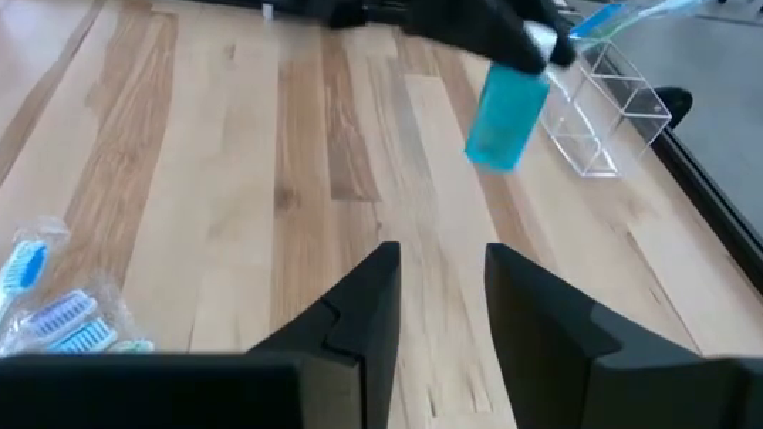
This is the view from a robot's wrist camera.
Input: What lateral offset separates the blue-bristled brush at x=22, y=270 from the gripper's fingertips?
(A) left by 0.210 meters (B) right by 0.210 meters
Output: (A)
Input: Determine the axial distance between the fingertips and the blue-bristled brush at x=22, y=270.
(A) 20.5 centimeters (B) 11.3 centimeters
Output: (B)
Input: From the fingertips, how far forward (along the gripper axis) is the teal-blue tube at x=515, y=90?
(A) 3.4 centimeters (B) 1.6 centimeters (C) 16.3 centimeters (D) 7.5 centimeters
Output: (C)
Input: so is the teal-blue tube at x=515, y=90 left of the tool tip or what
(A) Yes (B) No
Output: (B)
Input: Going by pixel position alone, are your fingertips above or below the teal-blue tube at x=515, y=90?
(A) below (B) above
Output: (A)
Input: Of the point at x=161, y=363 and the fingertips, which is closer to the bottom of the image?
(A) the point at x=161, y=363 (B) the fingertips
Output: (A)
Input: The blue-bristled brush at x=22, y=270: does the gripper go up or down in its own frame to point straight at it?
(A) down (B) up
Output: (A)
